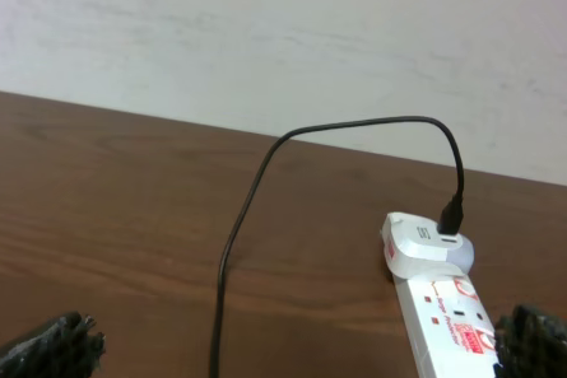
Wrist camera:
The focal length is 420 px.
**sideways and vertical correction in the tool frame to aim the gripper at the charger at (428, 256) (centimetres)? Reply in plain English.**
The sideways and vertical offset from the gripper's axis to the charger at (428, 256) is 11.2 cm to the right and 11.1 cm down.

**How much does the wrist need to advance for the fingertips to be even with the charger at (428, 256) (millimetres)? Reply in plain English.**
Measured along the approach axis, the fingertips are short of the charger at (428, 256) by 211 mm.

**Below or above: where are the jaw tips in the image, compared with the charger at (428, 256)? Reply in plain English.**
In the image, the jaw tips are below the charger at (428, 256).

